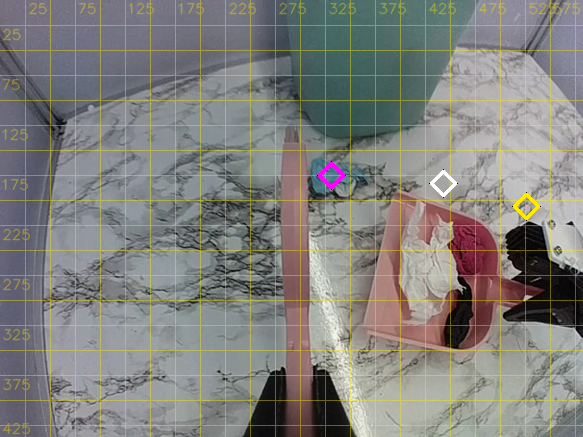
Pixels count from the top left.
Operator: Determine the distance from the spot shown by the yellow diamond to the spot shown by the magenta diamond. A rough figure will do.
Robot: 31 centimeters
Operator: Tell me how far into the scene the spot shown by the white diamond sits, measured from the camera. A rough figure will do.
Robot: 39 centimeters
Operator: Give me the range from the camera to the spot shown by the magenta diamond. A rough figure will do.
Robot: 36 centimeters
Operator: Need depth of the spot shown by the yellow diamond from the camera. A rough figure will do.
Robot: 38 centimeters
